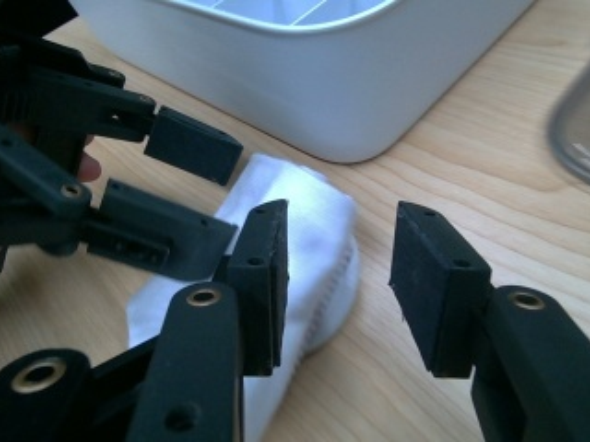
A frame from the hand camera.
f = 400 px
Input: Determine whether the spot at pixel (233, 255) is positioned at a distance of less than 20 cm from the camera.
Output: Yes
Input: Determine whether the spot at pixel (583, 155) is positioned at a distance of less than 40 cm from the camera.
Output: Yes
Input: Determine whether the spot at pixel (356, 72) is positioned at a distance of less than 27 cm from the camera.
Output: Yes
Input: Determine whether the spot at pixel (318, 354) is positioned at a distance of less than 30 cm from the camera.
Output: Yes
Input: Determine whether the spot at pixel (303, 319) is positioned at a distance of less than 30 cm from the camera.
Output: Yes
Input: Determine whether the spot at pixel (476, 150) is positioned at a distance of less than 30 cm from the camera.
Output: Yes
